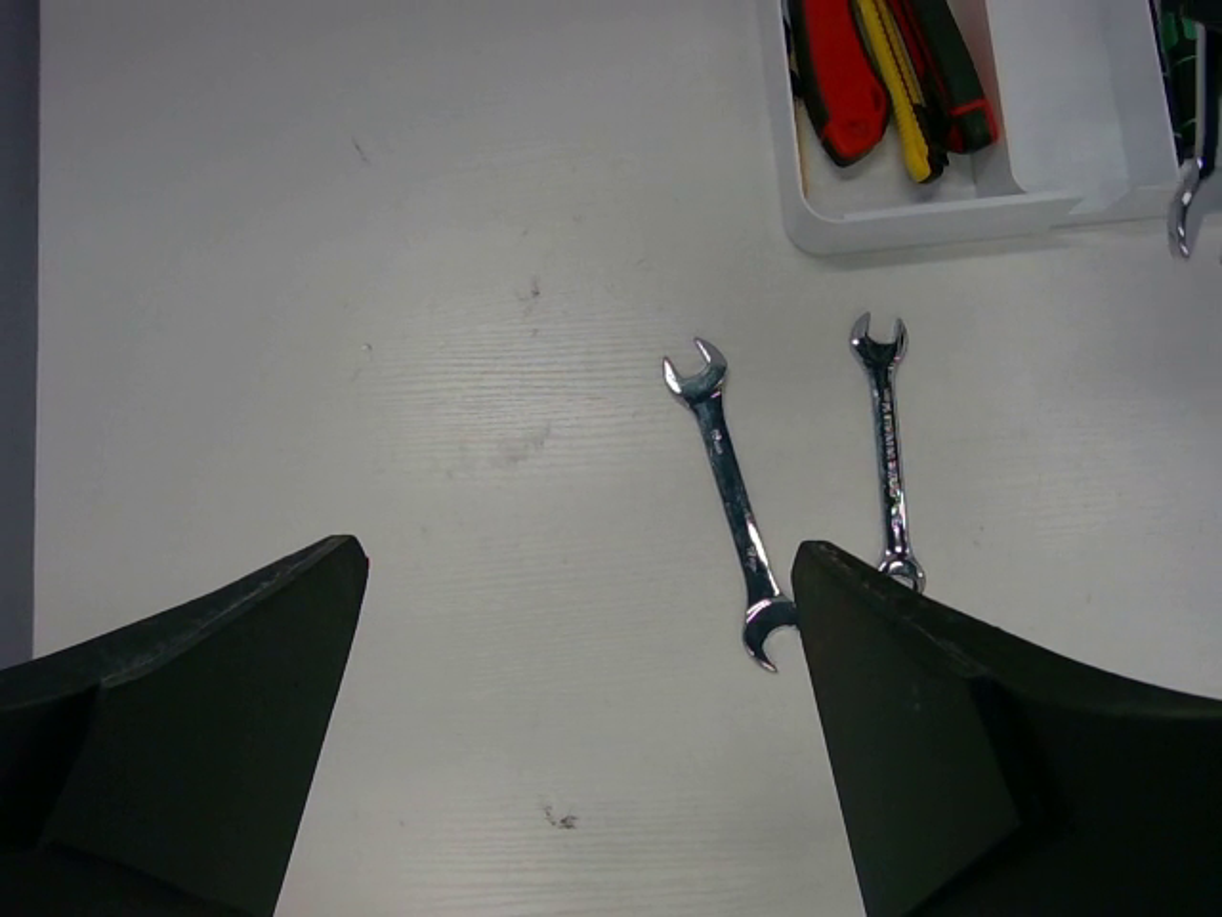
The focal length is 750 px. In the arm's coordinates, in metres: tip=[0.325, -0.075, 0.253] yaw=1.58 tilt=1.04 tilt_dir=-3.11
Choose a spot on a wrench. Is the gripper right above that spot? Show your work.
Wrench: at (770, 610)
Going straight down, the gripper lands at: (611, 576)
Offset right in the image ~ 0.080 m
Offset up in the image ~ -0.017 m
Image right, in the arm's axes = (cos(yaw), sin(yaw)) = (cos(1.58), sin(1.58)) = (-0.009, 1.000)
Image up, in the arm's axes = (-sin(yaw), cos(yaw)) = (-1.000, -0.009)
Move = offset right * image right + offset up * image up = 0.080 * (-0.009, 1.000) + (-0.017) * (-1.000, -0.009) = (0.016, 0.080) m
Goal = tip + move = (0.325, -0.075) + (0.016, 0.080) = (0.341, 0.005) m
Length of the move = sqrt(0.016**2 + 0.080**2) = 0.082 m
Lined up (within 0.02 m)? 0.082 >= 0.02, so no
